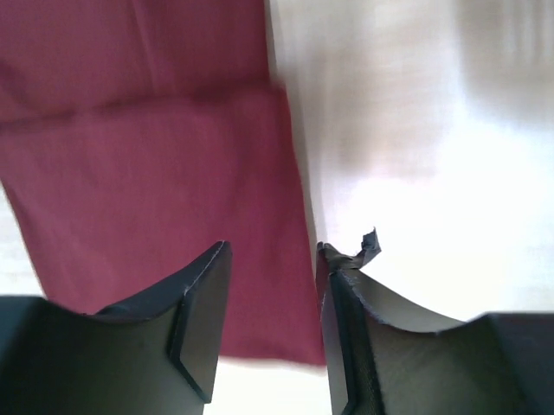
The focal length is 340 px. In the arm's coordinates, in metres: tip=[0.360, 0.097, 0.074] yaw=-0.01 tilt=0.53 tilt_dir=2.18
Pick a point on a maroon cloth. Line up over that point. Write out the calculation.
Maroon cloth: pixel (122, 192)
Where the gripper would land: (307, 195)
Offset right in the picture: about -0.136 m
Offset up in the picture: about -0.015 m
Picture right, in the arm's axes = (cos(yaw), sin(yaw)) = (cos(-0.01), sin(-0.01)) = (1.000, -0.010)
Picture up, in the arm's axes = (-sin(yaw), cos(yaw)) = (0.010, 1.000)
Move = offset right * picture right + offset up * picture up = -0.136 * (1.000, -0.010) + (-0.015) * (0.010, 1.000) = (-0.136, -0.014) m
New position = tip + move = (0.360, 0.097) + (-0.136, -0.014) = (0.224, 0.083) m
Length of the move = sqrt((-0.136)^2 + (-0.014)^2) = 0.137 m
Lined up to begin with (within 0.02 m)? 0.137 >= 0.02, so no
